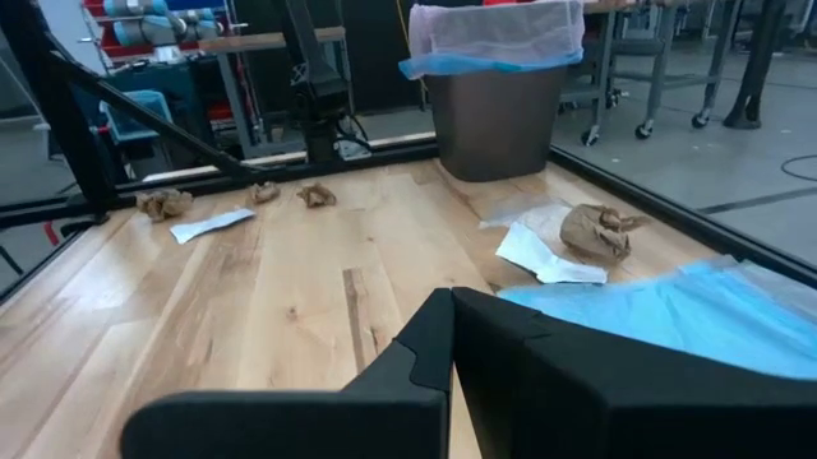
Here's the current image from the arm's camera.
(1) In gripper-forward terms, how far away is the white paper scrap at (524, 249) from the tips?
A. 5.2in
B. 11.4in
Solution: B
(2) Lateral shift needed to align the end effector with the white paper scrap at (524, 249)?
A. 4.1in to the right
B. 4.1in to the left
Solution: A
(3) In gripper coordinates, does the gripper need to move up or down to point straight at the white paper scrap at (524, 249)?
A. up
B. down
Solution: B
